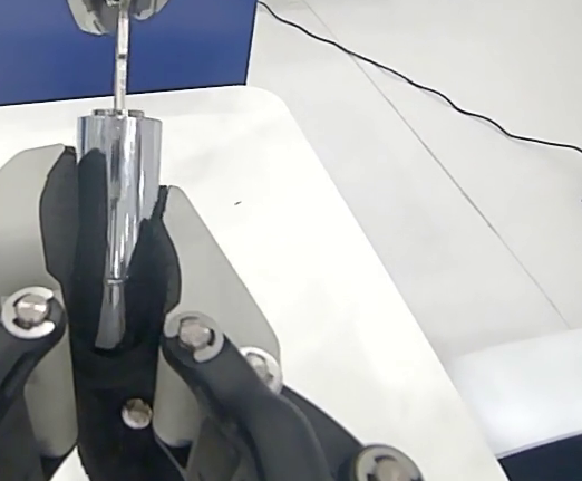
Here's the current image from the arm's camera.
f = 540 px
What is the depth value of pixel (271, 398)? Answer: Approximately 85 mm
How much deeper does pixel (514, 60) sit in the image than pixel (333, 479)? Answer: Approximately 2047 mm
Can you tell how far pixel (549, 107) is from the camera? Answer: Approximately 1938 mm
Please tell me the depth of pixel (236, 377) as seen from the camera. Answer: Approximately 86 mm
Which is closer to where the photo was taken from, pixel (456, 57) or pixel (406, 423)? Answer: Pixel (406, 423)
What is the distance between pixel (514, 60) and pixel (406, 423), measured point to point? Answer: Approximately 2011 mm
